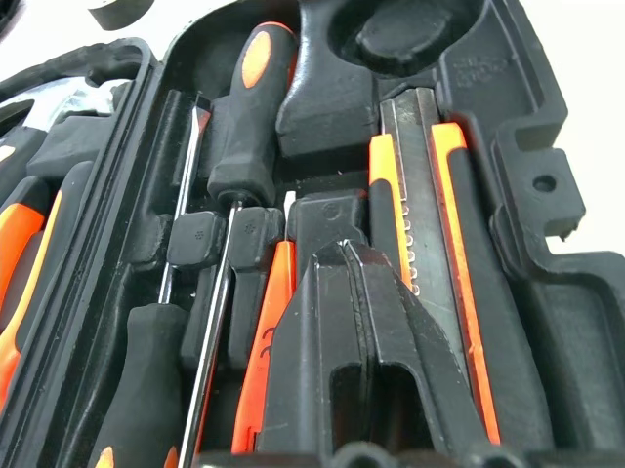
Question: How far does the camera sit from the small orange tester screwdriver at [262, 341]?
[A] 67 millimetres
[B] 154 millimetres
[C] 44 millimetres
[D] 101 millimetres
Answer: D

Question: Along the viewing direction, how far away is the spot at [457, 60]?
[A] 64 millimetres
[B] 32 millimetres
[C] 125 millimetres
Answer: C

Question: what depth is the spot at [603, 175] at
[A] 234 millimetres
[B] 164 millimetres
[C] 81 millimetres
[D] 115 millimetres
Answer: D

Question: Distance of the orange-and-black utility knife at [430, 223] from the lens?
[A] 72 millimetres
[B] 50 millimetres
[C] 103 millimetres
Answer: C

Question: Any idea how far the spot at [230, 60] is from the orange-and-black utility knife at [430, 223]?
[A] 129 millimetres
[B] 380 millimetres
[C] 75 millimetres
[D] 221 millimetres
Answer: A

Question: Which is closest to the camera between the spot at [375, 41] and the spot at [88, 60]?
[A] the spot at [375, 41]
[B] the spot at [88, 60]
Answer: A

